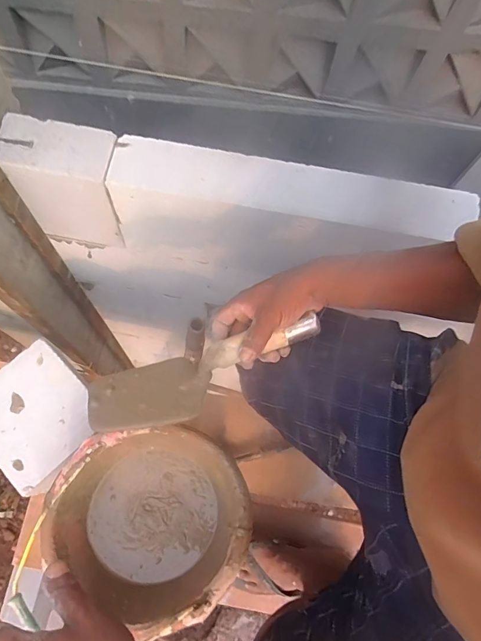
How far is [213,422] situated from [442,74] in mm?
1047

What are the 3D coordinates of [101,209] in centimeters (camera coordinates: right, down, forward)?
(-26.1, -19.7, 73.6)

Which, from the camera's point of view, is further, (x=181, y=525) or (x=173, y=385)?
(x=181, y=525)

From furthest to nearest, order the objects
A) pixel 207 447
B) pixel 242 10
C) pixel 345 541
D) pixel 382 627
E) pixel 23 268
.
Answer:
pixel 242 10
pixel 23 268
pixel 345 541
pixel 207 447
pixel 382 627

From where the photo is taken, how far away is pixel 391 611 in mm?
343

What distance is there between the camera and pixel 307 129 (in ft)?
4.29

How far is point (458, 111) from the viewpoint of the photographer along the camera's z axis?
121.8 cm

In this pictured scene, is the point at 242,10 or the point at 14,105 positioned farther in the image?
the point at 242,10

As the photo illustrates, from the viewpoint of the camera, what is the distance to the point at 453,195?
2.310 ft

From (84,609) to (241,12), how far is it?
1180 mm

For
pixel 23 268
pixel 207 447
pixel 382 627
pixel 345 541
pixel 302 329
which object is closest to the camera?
pixel 382 627

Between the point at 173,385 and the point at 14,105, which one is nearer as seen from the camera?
the point at 173,385

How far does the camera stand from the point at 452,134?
129.2 centimetres

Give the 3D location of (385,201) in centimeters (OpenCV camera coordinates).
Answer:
(23.8, -18.9, 70.9)

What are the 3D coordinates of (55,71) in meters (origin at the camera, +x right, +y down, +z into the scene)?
(-0.533, -0.691, 1.170)

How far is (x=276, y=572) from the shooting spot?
2.087 ft

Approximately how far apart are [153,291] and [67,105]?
0.69 metres

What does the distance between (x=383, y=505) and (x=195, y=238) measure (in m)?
0.56

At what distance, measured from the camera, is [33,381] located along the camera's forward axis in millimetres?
661

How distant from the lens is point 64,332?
1.09 m

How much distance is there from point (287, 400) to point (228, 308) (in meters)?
0.15

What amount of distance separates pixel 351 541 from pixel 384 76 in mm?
1122

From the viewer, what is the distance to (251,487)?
2.429 ft
